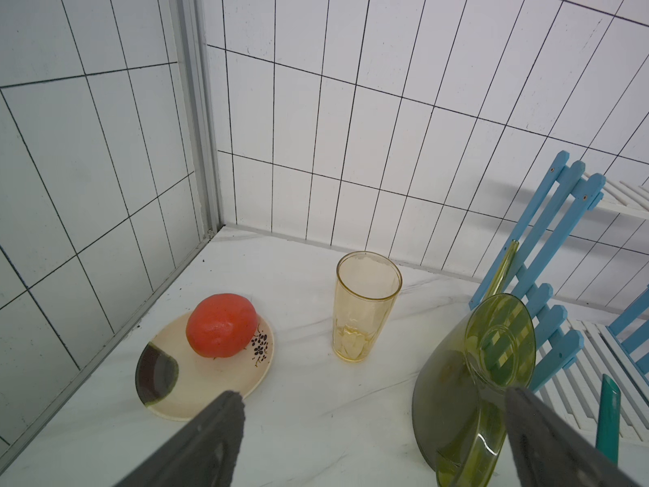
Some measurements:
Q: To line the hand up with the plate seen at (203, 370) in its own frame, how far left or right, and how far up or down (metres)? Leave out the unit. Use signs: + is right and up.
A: [-0.195, -0.197]
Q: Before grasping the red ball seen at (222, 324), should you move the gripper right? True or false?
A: false
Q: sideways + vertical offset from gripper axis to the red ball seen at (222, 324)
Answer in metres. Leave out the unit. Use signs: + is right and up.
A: [-0.164, -0.142]
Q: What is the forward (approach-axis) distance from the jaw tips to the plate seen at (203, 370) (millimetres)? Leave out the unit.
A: 173
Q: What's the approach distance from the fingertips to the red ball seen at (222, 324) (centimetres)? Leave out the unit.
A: 18.9
